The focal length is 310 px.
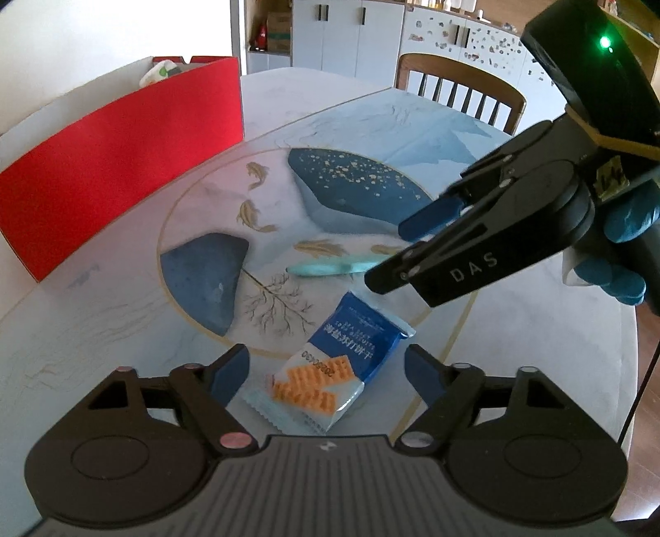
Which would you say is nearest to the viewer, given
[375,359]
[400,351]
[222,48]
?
[375,359]

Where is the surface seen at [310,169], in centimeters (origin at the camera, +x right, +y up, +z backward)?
(-1.6, 10.6, -29.5)

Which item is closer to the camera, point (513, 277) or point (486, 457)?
point (486, 457)

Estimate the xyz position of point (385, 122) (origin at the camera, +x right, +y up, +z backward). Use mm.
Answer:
(82, 216, -391)

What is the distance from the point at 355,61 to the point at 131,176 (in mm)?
2385

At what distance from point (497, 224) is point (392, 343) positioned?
8.0 centimetres

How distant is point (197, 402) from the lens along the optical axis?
2.86 inches

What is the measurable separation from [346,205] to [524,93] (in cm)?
197.1

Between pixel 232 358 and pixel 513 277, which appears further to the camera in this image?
pixel 513 277

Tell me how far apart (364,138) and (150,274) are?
0.935 ft

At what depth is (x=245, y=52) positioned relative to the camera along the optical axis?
2459 mm

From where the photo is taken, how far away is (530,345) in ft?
0.588

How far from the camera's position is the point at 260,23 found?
2197 millimetres

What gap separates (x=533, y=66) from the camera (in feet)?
4.006

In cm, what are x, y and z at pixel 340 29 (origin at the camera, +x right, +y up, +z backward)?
(10.6, 191.7, -182.6)

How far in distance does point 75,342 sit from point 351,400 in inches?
7.47

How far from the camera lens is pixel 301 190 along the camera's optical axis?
271 mm

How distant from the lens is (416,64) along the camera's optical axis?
0.842 m

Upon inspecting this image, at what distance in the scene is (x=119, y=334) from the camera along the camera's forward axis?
169 mm

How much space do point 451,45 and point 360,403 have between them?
7.183 ft

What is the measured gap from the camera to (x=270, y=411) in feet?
0.442

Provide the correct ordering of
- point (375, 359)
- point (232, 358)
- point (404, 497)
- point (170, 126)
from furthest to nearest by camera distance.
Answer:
point (170, 126), point (375, 359), point (232, 358), point (404, 497)

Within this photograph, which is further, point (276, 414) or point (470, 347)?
point (470, 347)
